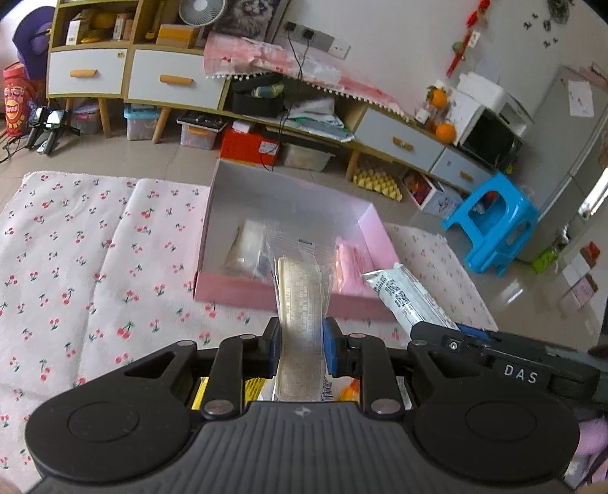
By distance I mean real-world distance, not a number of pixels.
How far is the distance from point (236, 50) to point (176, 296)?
928mm

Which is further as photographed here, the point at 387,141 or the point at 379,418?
the point at 387,141

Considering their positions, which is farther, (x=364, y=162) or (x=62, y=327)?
(x=364, y=162)

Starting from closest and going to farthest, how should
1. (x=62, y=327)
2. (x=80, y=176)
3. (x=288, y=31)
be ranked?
(x=62, y=327)
(x=80, y=176)
(x=288, y=31)

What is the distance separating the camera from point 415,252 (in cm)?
48.6

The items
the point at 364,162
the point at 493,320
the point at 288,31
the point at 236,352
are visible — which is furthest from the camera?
the point at 364,162

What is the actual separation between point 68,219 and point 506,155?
1.768m

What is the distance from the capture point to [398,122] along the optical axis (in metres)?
1.052

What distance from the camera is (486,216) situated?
1407 mm

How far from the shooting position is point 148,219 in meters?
0.303

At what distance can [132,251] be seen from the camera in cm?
26.6

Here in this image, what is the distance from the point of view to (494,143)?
3.720 feet

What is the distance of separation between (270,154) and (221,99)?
0.306m

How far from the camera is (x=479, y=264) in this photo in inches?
47.98

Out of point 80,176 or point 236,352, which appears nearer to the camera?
point 236,352

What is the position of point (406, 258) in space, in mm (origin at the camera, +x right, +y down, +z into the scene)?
(179, 0, 460)

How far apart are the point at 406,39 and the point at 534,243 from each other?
1672 mm

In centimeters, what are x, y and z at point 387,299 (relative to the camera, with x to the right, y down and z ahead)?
(7.5, 3.6, 23.7)

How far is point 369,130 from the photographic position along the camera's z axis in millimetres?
1073

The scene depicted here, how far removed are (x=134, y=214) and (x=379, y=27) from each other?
131.3 centimetres

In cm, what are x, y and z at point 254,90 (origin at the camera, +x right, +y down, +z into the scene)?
(-16.6, -58.9, 86.2)

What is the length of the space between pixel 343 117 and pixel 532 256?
1845 millimetres

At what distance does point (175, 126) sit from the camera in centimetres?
100.1
